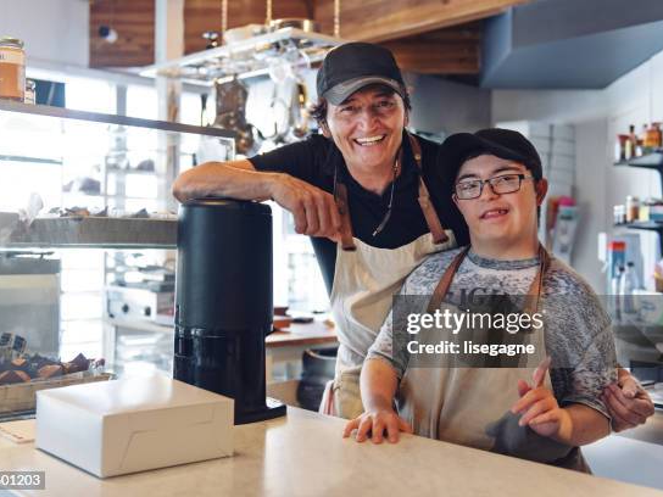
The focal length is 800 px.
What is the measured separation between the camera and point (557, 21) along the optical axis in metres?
4.73

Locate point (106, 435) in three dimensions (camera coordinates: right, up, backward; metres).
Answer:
(-0.33, -0.28, -1.18)

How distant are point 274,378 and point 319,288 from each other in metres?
2.85

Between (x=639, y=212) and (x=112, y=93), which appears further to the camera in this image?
(x=112, y=93)

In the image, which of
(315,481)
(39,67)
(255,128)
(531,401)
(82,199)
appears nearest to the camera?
(315,481)

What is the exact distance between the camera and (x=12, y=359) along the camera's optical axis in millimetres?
1645

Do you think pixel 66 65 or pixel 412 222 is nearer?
pixel 412 222

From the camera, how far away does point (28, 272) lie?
1716 mm

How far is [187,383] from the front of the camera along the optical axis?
158 centimetres

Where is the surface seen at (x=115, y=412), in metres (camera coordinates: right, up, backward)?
(-0.33, -0.25, -1.20)

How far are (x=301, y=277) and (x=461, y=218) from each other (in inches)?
231

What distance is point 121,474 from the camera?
1.21 meters

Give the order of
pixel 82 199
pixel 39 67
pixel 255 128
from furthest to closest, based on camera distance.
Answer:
pixel 39 67, pixel 255 128, pixel 82 199

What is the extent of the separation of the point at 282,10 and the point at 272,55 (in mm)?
2175

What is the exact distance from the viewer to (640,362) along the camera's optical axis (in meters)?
2.36

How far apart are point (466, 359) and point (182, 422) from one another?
0.75 m

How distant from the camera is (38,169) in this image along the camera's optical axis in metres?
1.78

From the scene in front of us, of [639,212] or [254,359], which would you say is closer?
[254,359]

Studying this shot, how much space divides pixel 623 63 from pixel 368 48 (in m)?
4.19

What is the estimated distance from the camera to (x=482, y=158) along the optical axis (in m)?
1.83

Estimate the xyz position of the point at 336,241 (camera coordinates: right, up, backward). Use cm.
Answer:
(1, 2, -202)

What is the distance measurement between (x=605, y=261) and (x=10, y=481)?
5.33 meters

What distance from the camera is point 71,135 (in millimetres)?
1826
